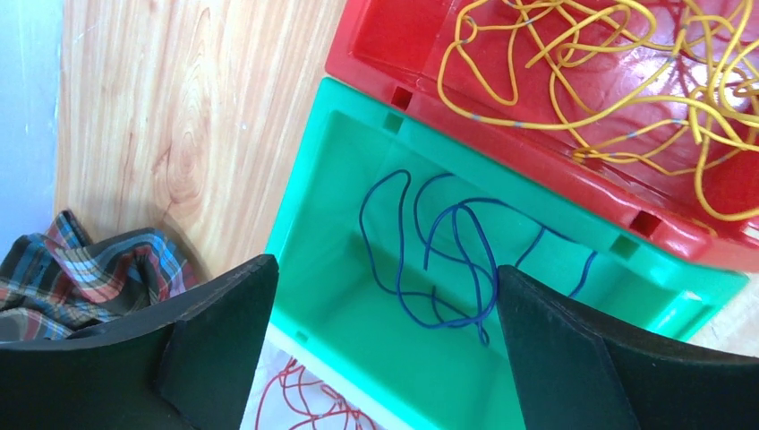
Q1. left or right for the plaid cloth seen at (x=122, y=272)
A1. The plaid cloth seen at (x=122, y=272)? left.

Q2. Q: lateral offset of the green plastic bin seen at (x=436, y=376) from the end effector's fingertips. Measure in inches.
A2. 1.0 in to the right, roughly.

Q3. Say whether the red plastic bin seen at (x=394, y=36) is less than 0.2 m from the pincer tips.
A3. yes

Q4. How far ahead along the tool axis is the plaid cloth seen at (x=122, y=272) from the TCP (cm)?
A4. 8.5 cm or so.

